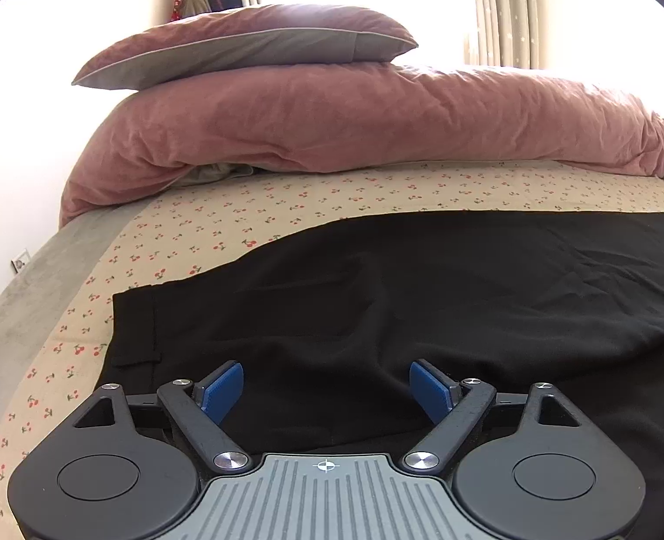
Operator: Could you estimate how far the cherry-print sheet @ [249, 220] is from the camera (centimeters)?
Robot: 38.5 centimeters
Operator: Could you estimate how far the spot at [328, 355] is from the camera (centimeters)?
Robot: 18.1 centimeters
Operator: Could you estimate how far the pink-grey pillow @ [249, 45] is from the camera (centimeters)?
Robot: 45.8 centimeters
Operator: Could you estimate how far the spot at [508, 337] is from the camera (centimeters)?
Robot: 18.5 centimeters
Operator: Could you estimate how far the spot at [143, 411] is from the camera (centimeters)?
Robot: 8.0 centimeters
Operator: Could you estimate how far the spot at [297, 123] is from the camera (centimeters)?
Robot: 43.8 centimeters
